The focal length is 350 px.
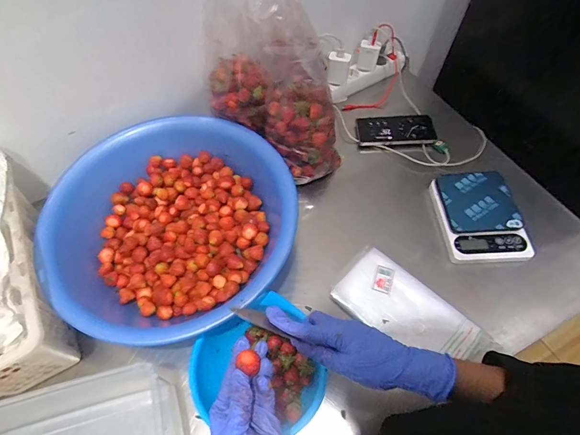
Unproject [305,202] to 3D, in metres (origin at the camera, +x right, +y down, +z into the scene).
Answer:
(0.032, -0.031, 0.721)

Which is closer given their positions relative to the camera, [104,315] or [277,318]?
[277,318]

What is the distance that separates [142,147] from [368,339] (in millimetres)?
537

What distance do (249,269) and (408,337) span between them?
273 millimetres

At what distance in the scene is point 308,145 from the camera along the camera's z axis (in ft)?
2.061

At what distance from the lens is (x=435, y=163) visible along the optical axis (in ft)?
2.431

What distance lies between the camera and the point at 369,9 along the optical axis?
766 mm

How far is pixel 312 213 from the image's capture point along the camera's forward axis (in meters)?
0.712

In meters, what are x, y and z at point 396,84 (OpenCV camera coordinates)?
(0.242, -0.305, 0.813)

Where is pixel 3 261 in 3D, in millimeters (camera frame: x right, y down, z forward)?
(-418, 65, 486)

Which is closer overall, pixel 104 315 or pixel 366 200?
pixel 104 315

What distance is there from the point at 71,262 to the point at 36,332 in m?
0.160

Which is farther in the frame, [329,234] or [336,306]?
[329,234]

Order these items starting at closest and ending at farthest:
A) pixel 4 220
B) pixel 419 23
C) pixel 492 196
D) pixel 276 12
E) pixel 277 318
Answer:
pixel 277 318, pixel 4 220, pixel 276 12, pixel 492 196, pixel 419 23

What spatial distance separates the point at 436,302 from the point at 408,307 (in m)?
0.047

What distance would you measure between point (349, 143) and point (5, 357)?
27.21 inches

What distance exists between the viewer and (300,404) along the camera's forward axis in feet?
1.565

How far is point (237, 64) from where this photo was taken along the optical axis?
581 millimetres

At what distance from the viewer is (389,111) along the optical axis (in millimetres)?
853

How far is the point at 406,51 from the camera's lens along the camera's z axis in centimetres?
86.8

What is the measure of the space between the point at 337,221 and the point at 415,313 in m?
0.227

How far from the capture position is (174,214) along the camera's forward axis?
25.36 inches

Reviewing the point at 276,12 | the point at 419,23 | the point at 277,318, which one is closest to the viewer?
the point at 277,318
